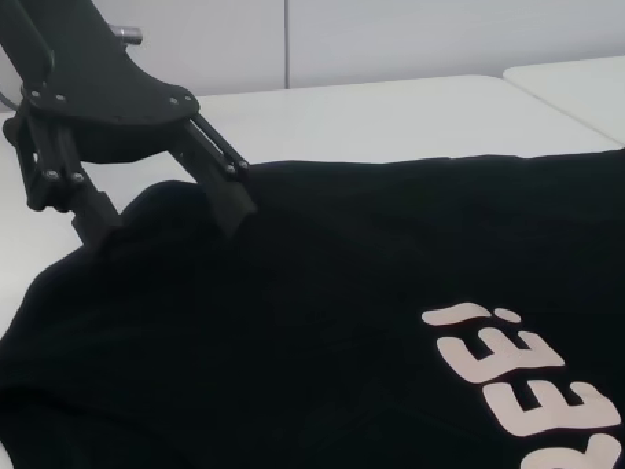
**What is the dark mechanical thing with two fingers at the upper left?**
A robot gripper

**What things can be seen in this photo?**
A gripper, black printed fabric, a white surface and a pale wall

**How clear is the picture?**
It is a little soft, and the dark areas show very little detail.

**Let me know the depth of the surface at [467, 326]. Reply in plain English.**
Roughly 405 mm from the viewpoint.

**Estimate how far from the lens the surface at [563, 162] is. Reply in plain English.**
591 mm, roughly.

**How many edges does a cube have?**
Twelve

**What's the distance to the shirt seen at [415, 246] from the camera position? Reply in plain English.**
I'd say 474 mm.

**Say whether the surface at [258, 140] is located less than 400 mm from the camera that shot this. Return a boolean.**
False

